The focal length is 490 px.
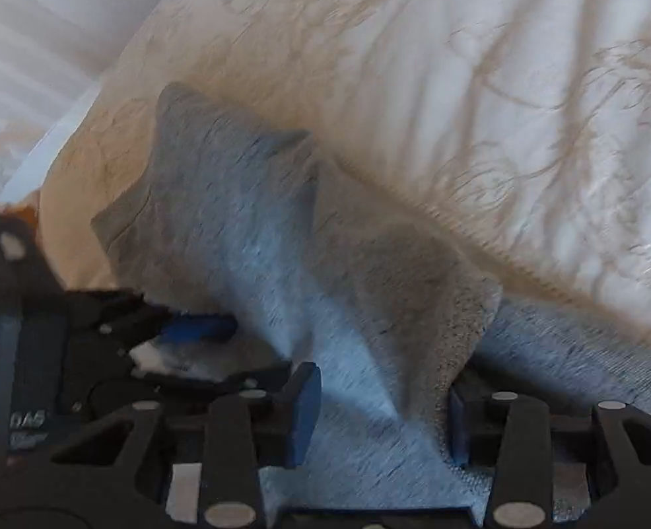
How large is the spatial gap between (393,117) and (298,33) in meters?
0.132

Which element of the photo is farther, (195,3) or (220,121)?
(195,3)

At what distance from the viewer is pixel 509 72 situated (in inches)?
8.12

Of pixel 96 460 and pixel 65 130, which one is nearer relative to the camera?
pixel 96 460

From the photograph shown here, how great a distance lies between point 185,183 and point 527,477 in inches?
10.60

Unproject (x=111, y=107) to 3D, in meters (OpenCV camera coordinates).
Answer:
(-0.256, -0.180, 0.526)

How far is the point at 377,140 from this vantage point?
0.249 metres

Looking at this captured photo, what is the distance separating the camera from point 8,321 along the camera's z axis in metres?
0.118

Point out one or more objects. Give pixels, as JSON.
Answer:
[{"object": "pants", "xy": [300, 271]}]

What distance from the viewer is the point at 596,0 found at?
0.610 ft

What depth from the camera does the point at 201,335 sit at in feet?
0.905

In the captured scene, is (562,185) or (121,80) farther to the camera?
(121,80)

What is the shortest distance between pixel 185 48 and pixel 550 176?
38.8 centimetres

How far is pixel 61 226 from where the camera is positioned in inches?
20.27

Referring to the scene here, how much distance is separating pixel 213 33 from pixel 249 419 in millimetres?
415

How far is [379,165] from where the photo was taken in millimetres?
243

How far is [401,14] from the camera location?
0.878 feet

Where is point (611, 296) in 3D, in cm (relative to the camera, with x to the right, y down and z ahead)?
(10.0, 1.2, 15.4)
